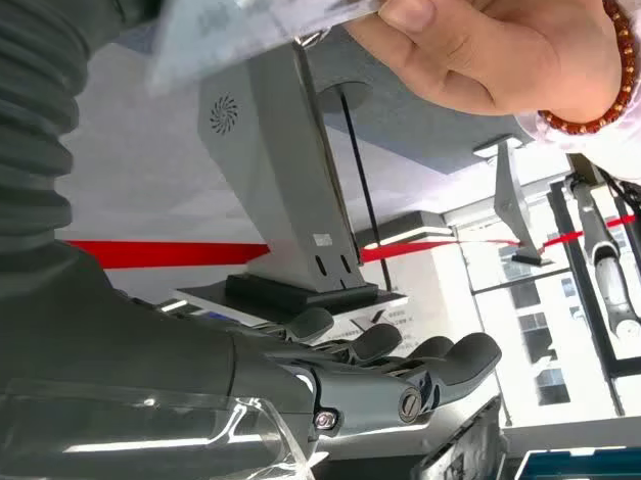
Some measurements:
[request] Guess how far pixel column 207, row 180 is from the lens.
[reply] Maybe 277 centimeters.
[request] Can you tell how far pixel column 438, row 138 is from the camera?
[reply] Looks like 291 centimeters.
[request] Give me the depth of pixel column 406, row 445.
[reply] Close to 458 centimeters.
